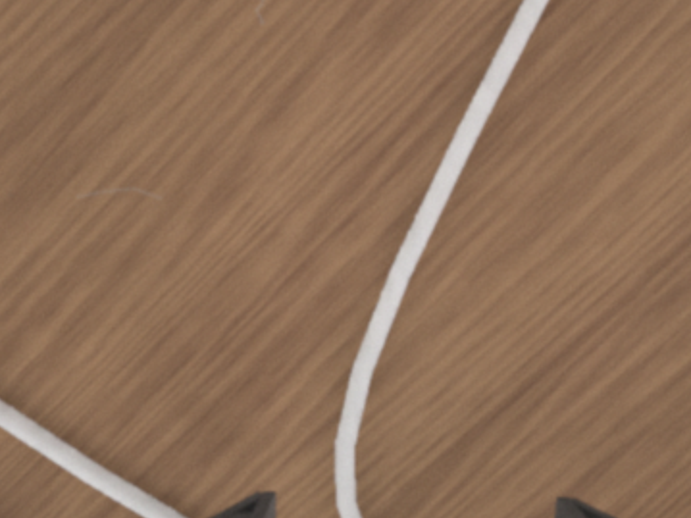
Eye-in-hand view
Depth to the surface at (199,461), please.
173 mm
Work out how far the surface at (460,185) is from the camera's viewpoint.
160 mm
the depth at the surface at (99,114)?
162 mm
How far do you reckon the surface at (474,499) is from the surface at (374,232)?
81 mm
